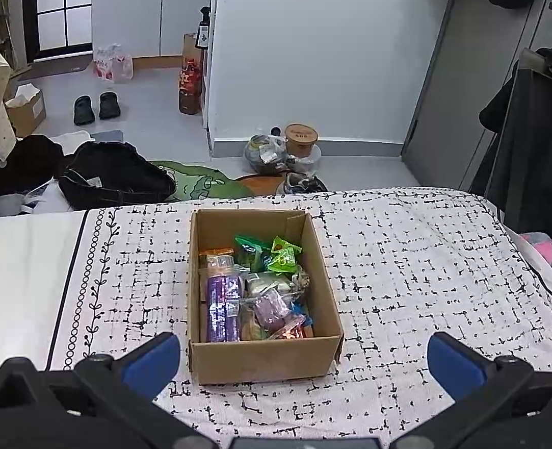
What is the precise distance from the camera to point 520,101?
0.569m

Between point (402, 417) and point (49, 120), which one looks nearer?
point (402, 417)

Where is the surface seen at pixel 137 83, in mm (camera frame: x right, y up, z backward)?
(-861, 867, -2113)

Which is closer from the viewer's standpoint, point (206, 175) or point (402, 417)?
point (402, 417)

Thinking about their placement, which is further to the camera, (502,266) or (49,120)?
(49,120)

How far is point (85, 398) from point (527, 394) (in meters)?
0.111

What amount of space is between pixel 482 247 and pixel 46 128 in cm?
197.3

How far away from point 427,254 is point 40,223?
2.137 feet

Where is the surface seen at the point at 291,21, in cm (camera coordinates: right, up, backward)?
(4.8, 78.0, -130.7)

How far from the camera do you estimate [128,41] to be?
2.192 m

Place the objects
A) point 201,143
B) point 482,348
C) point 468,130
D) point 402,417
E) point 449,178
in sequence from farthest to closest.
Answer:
point 201,143
point 449,178
point 468,130
point 482,348
point 402,417

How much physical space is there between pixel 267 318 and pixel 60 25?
3091 millimetres

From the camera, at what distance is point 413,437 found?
0.059 m

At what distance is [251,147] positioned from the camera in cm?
145.2

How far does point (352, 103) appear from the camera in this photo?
62.22 inches

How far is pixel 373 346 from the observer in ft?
1.485

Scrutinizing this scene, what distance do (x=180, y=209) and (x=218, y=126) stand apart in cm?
103.5

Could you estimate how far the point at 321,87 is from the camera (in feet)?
4.965

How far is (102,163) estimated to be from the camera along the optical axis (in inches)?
43.15

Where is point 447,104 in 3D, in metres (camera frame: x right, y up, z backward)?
(0.709, 0.514, -1.415)

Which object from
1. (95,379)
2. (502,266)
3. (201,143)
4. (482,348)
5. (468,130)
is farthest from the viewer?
(201,143)

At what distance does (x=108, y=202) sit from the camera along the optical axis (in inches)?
40.94

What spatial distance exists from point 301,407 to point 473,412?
0.358 metres
